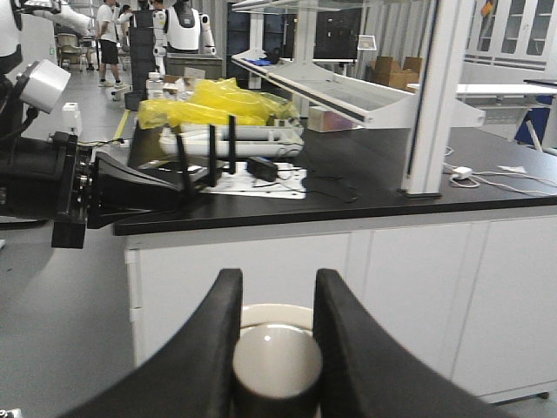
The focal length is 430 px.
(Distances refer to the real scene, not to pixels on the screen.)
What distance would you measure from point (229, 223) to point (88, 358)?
1119 mm

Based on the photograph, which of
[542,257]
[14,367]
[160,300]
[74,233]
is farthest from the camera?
[14,367]

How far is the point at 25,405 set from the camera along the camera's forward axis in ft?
4.742

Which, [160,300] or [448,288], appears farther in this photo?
[448,288]

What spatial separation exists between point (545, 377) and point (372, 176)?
95.5 centimetres

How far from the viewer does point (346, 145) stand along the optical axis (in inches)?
62.40

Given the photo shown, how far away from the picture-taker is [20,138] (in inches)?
13.74

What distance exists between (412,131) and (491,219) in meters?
0.313

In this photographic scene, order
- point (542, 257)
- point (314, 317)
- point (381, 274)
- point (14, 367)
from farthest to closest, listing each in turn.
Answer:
point (14, 367) > point (542, 257) > point (381, 274) > point (314, 317)

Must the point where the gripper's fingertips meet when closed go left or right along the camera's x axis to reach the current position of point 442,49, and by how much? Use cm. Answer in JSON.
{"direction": "right", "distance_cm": 36.7}

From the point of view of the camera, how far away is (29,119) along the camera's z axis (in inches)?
13.50

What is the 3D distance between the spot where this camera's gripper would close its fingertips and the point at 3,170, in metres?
0.305

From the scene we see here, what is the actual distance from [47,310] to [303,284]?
1419 mm

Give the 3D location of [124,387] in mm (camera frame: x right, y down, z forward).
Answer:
(-23, 29, 65)

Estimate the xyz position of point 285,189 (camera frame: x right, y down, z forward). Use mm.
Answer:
(17, -15, 1085)

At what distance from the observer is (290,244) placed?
3.289 feet

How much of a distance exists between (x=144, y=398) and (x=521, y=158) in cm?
173.7

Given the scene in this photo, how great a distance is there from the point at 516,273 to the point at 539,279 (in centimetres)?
9.8

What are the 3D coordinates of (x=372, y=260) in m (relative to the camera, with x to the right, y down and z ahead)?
(0.234, 0.165, 1.082)

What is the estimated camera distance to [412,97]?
1.058 m

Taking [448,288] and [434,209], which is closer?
[434,209]

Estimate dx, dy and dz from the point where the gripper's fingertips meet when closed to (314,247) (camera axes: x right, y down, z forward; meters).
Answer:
(0.085, 0.095, 0.903)

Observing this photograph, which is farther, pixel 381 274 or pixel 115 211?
pixel 381 274

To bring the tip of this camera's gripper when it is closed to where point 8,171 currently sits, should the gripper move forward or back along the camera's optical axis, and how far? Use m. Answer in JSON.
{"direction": "forward", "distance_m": 0.214}

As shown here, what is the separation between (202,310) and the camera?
0.093 m

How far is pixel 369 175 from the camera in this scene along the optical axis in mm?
1260

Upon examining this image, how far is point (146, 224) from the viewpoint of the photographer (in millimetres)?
881
